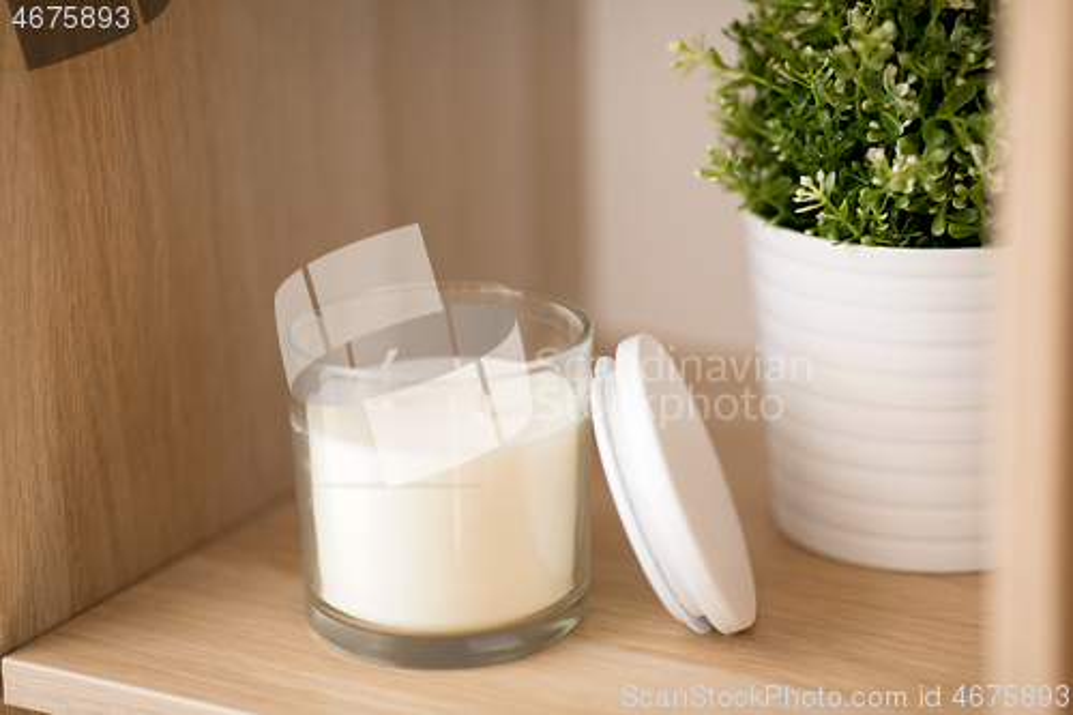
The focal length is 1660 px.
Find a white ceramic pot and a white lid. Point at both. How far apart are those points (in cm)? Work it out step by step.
White ceramic pot: at (878, 396), depth ≈ 55.0 cm
White lid: at (670, 488), depth ≈ 50.0 cm
Gap in the image plane ≈ 7.8 cm
Depth gap = 55.0 − 50.0 = 5.0 cm
Distance = √(gap in the image plane² + depth gap²) = √(7.8² + 5.0²) = 9.3 cm
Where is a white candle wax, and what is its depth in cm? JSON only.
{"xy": [449, 514], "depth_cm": 49.3}
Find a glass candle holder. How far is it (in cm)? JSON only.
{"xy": [443, 477], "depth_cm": 48.9}
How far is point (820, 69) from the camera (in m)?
0.532
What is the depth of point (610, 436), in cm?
51.6
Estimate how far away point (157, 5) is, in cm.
53.9
